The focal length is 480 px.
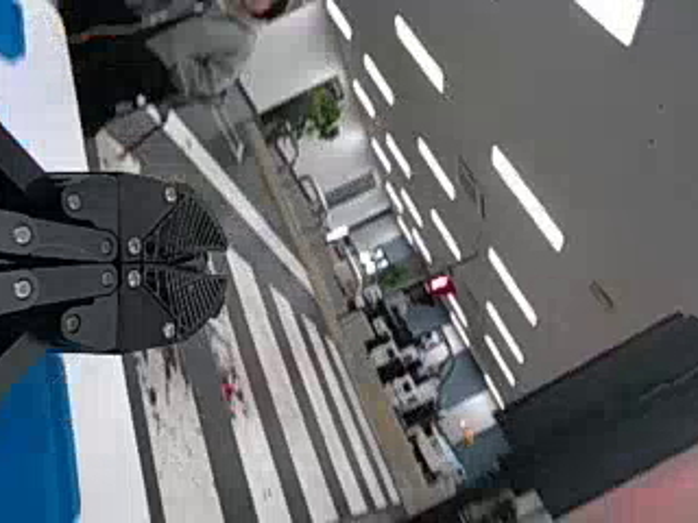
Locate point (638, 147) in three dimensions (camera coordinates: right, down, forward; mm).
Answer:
(1711, -679, 2688)

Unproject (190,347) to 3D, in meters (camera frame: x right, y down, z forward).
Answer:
(-0.816, 0.448, 2.506)

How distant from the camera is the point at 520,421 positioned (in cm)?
142.8

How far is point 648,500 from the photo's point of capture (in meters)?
1.81

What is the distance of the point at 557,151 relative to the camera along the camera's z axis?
3.62m

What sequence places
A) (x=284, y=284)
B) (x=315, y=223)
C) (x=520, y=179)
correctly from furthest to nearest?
(x=315, y=223) > (x=284, y=284) > (x=520, y=179)

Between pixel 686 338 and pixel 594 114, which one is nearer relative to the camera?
pixel 686 338

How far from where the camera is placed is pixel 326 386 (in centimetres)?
500.7

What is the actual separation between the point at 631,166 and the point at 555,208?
1.27m

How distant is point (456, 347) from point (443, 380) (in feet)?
2.41

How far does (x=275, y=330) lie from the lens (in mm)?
4189

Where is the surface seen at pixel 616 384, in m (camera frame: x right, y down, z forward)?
(0.806, 0.372, 1.378)

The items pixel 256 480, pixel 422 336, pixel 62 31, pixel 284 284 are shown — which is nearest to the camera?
pixel 62 31

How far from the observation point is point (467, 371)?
32.289 feet

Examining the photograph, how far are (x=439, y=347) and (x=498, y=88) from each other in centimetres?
662.7

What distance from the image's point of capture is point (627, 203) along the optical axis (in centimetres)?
305.4

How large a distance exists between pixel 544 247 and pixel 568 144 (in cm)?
152.5

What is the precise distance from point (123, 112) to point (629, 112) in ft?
8.81

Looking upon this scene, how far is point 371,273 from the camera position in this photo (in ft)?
27.75

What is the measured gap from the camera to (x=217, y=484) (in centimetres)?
209.9

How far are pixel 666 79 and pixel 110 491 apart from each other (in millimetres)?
2811

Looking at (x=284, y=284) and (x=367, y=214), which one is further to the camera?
(x=367, y=214)
